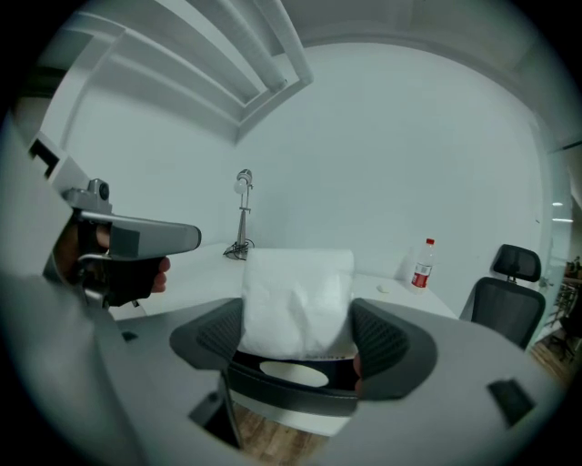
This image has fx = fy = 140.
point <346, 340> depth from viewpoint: 71 mm.
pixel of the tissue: <298, 301>
